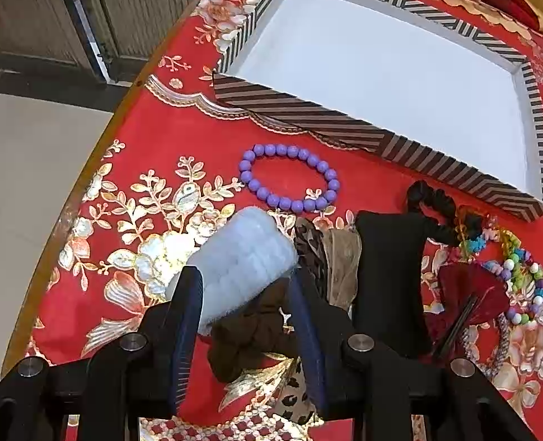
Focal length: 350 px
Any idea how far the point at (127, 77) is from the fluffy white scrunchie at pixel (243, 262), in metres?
1.379 m
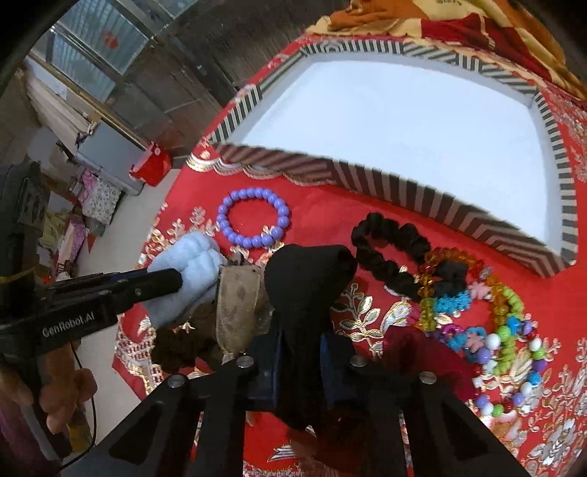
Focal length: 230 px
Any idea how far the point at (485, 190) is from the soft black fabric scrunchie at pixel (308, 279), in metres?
0.149 m
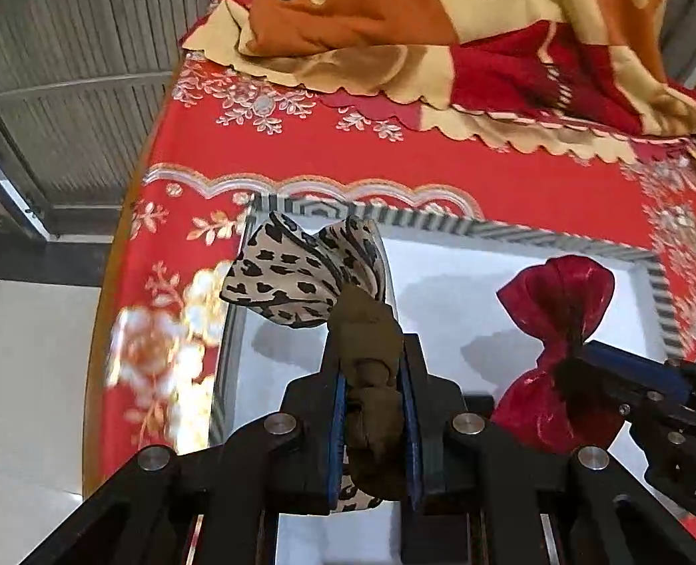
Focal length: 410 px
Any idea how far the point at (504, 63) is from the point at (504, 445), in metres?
0.399 m
